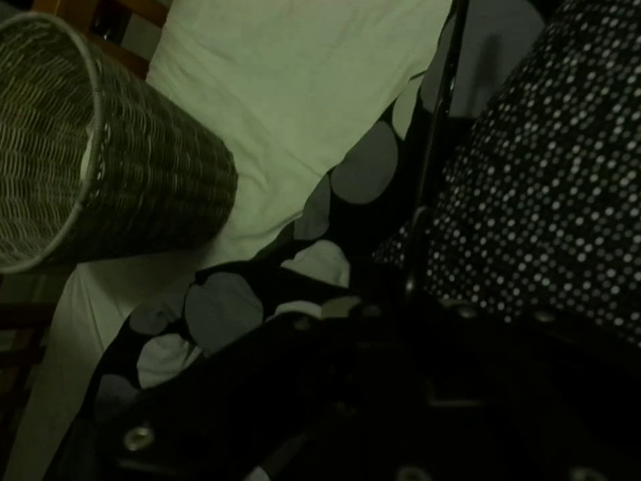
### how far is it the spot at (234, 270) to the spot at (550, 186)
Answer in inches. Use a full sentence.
The straight-line distance between the spot at (234, 270) and the spot at (550, 186) is 14.2 in.

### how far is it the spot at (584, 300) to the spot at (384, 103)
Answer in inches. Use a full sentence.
The straight-line distance between the spot at (584, 300) and the spot at (384, 103) is 14.3 in.

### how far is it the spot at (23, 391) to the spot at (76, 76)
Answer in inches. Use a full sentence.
The straight-line distance between the spot at (23, 391) and the spot at (76, 76) is 25.9 in.

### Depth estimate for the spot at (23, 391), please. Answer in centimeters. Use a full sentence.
Relative to the camera, the spot at (23, 391) sits at a depth of 91.6 cm.

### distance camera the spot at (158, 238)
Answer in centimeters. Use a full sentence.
From where the picture was taken, the spot at (158, 238) is about 58.3 cm away.

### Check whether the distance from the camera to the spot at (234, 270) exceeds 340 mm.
Yep

